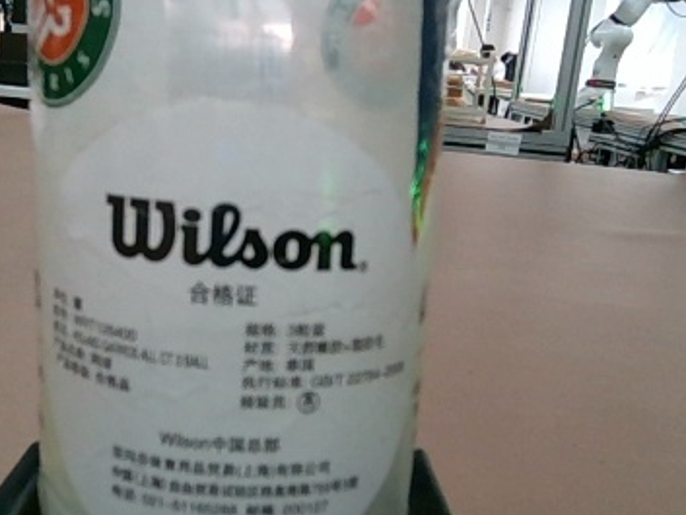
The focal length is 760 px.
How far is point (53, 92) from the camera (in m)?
0.10
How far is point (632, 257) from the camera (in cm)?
58.4
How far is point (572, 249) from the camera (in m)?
0.59
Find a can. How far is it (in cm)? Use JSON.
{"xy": [230, 195], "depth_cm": 9.5}
